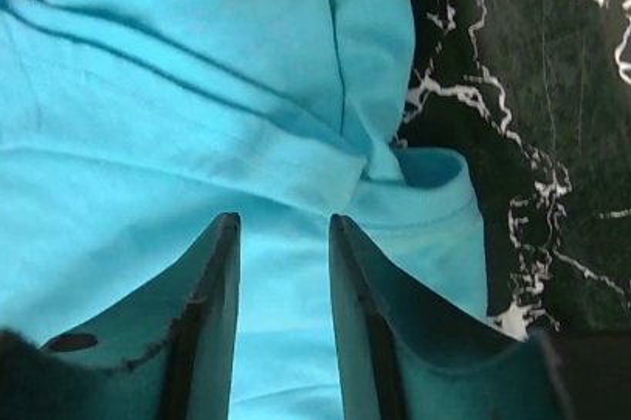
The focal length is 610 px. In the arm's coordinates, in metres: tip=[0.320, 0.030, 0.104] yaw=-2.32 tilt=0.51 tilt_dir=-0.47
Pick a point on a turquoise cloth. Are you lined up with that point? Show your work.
Turquoise cloth: pixel (126, 27)
Spot straight below the gripper: (317, 126)
Offset right in the image ≈ -0.069 m
Offset up in the image ≈ 0.034 m
Image right, in the arm's axes = (cos(yaw), sin(yaw)) = (cos(-2.32), sin(-2.32)) = (-0.681, -0.732)
Image up, in the arm's axes = (-sin(yaw), cos(yaw)) = (0.732, -0.681)
Move = offset right × image right + offset up × image up = -0.069 × (-0.681, -0.732) + 0.034 × (0.732, -0.681) = (0.072, 0.027) m
Target = tip + move = (0.320, 0.030) + (0.072, 0.027) = (0.392, 0.057) m
Distance to move = √(0.072² + 0.027²) = 0.077 m
Lined up (within 0.02 m)? 0.077 ≥ 0.02, so no
